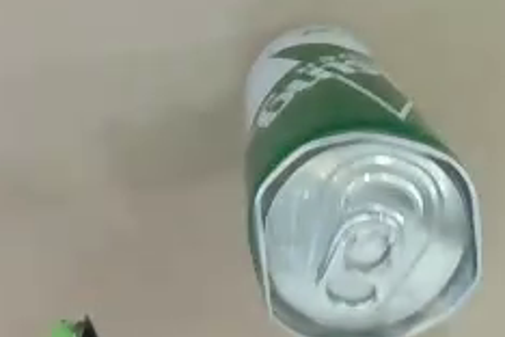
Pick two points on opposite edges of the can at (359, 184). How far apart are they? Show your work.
Real size ≈ 4.7 cm
Edge pixels: (249, 191), (469, 178)
Size in the image = √((469 − 249)² + (191 − 178)²) = 220 px
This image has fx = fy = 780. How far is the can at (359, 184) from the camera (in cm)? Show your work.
Depth = focal length × real size ÷ size in the image = 780 × 4.7 ÷ 220 = 16.7 cm
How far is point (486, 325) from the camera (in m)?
0.313
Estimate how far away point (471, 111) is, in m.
0.291
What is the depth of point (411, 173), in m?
0.161
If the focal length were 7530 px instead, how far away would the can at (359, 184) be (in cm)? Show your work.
Depth = focal length × real size ÷ size in the image = 7530 × 4.7 ÷ 220 = 160.9 cm
